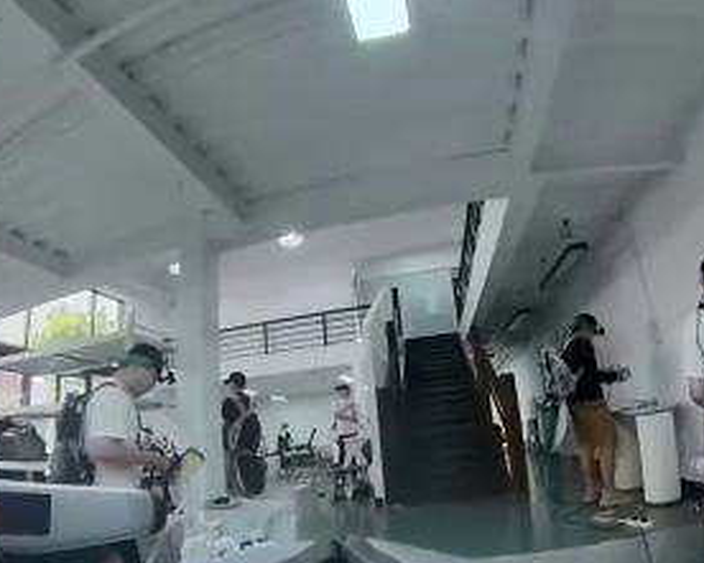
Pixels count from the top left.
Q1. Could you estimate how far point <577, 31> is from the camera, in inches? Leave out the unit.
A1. 71.7

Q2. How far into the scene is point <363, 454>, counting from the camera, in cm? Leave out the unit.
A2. 452.5

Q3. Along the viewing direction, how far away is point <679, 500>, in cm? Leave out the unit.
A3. 214.0

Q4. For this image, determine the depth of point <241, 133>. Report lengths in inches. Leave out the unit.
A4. 94.1

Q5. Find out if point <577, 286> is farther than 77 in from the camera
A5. yes

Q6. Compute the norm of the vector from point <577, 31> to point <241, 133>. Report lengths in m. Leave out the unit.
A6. 2.028

